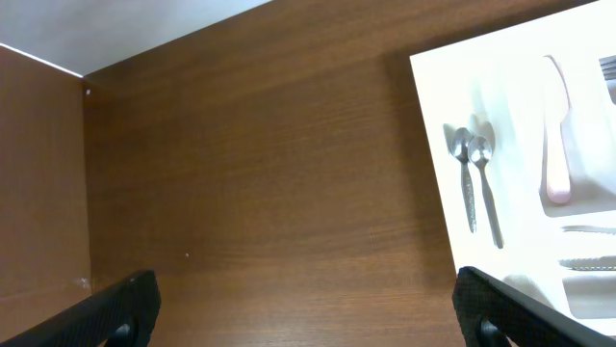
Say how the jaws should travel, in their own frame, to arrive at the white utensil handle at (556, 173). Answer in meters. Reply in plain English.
The fingertips will meet the white utensil handle at (556, 173) after a gripper-frame move of 0.294 m right, 0.087 m down and 0.259 m forward.
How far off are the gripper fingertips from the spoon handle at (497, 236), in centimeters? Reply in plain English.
The spoon handle at (497, 236) is located 36.9 cm from the end effector's fingertips.
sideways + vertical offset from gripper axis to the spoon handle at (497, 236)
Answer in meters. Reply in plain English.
In the gripper's frame, pointing the fingers straight at the spoon handle at (497, 236) calls for a shift of 0.231 m right and 0.163 m down.
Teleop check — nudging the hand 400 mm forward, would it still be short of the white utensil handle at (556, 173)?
nope
